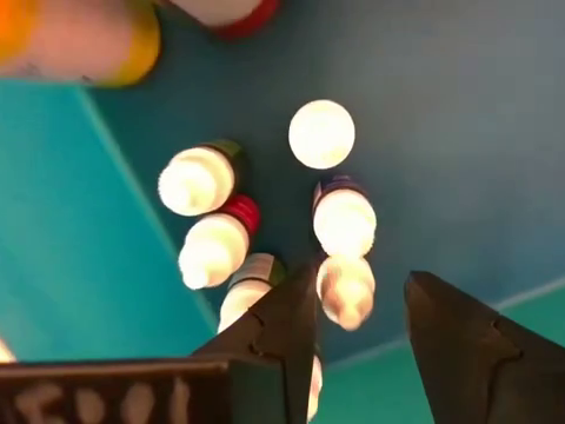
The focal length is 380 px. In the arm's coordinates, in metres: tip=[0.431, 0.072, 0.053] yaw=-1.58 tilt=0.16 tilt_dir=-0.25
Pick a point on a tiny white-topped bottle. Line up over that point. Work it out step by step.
Tiny white-topped bottle: pixel (344, 211)
Going straight down, the gripper lands at: (365, 282)
Gap right in the picture ≈ -0.006 m
Gap up in the picture ≈ 0.021 m
Picture right, in the arm's axes = (cos(yaw), sin(yaw)) = (cos(-1.58), sin(-1.58)) = (-0.009, -1.000)
Picture up, in the arm's axes = (-sin(yaw), cos(yaw)) = (1.000, -0.009)
Move = gap right × picture right + gap up × picture up = -0.006 × (-0.009, -1.000) + 0.021 × (1.000, -0.009) = (0.021, 0.006) m
Goal = tip + move = (0.431, 0.072) + (0.021, 0.006) = (0.452, 0.078) m
Distance to move = √(0.021² + 0.006²) = 0.022 m
Lined up already (within 0.02 m)? 0.022 ≥ 0.02, so no
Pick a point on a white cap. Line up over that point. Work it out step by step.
White cap: pixel (323, 130)
Going straight down, the gripper lands at: (365, 282)
Gap right in the picture ≈ -0.012 m
Gap up in the picture ≈ 0.042 m
Picture right, in the arm's axes = (cos(yaw), sin(yaw)) = (cos(-1.58), sin(-1.58)) = (-0.009, -1.000)
Picture up, in the arm's axes = (-sin(yaw), cos(yaw)) = (1.000, -0.009)
Move = gap right × picture right + gap up × picture up = -0.012 × (-0.009, -1.000) + 0.042 × (1.000, -0.009) = (0.042, 0.012) m
Goal = tip + move = (0.431, 0.072) + (0.042, 0.012) = (0.473, 0.084) m
Distance to move = √(0.042² + 0.012²) = 0.044 m
Lined up already (within 0.02 m)? 0.044 ≥ 0.02, so no
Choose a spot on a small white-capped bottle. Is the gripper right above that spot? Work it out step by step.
Small white-capped bottle: pixel (215, 245)
Going straight down, the gripper lands at: (365, 282)
Gap right in the picture ≈ -0.041 m
Gap up in the picture ≈ 0.013 m
Picture right, in the arm's axes = (cos(yaw), sin(yaw)) = (cos(-1.58), sin(-1.58)) = (-0.009, -1.000)
Picture up, in the arm's axes = (-sin(yaw), cos(yaw)) = (1.000, -0.009)
Move = gap right × picture right + gap up × picture up = -0.041 × (-0.009, -1.000) + 0.013 × (1.000, -0.009) = (0.013, 0.041) m
Goal = tip + move = (0.431, 0.072) + (0.013, 0.041) = (0.444, 0.113) m
Distance to move = √(0.013² + 0.041²) = 0.043 m
Lined up (within 0.02 m)? 0.043 ≥ 0.02, so no
